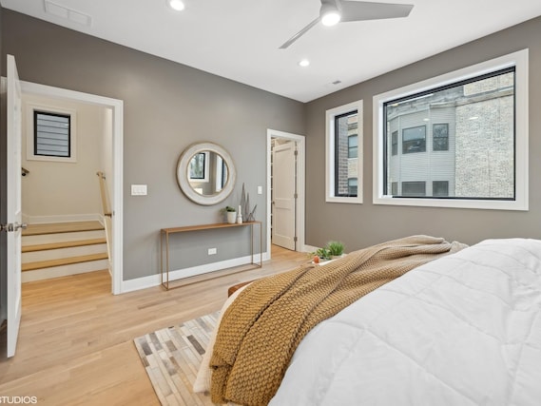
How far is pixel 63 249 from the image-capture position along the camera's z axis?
3509 mm

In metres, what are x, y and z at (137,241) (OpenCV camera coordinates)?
(-1.58, 0.45, 3.02)

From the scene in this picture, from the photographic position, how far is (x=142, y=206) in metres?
3.05

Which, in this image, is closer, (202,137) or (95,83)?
(95,83)

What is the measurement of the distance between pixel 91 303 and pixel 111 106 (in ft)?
6.93

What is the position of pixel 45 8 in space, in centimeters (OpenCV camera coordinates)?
(-203, -175, 227)

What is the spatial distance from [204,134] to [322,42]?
1.83m

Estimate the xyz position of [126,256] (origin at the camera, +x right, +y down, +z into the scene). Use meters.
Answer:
(-1.66, 0.61, 2.94)

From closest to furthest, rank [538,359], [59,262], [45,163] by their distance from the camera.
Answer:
[538,359] → [59,262] → [45,163]

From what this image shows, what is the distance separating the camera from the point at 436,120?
3348 mm

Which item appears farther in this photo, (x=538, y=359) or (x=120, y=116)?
(x=120, y=116)

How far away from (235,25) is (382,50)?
173 cm

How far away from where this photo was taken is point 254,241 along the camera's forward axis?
13.6 ft

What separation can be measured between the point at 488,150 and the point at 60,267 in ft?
17.7

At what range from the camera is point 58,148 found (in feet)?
15.4

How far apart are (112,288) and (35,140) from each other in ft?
11.7

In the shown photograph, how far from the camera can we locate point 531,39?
8.35 feet

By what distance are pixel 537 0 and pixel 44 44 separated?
4.52 metres

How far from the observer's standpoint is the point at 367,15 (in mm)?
2036

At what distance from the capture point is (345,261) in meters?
1.24

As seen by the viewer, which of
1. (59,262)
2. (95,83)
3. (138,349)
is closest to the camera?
(138,349)

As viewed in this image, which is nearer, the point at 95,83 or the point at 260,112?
the point at 95,83

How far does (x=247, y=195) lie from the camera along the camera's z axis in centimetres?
401
